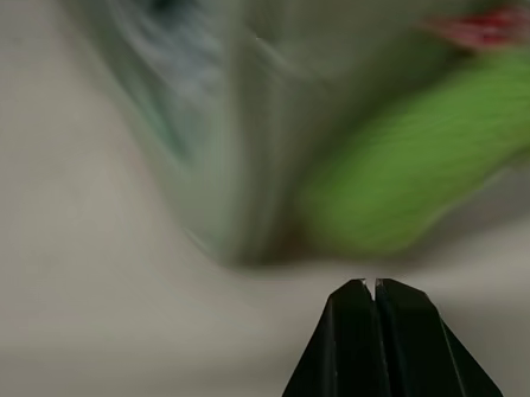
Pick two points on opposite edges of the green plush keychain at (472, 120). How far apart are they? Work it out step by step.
Real size: about 2.2 cm
Endpoints: (447, 77), (501, 169)
Size in pixels = sqrt((501 - 447)^2 + (169 - 77)^2) = 107 px
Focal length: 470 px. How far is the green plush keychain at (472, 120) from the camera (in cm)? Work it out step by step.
Depth = focal length * real size / size in pixels = 470 * 2.2 / 107 = 9.7 cm
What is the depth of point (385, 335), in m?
0.07
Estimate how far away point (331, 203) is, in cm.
9.5
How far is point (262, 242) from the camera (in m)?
0.11
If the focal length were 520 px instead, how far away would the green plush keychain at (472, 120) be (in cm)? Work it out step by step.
Depth = focal length * real size / size in pixels = 520 * 2.2 / 107 = 10.7 cm
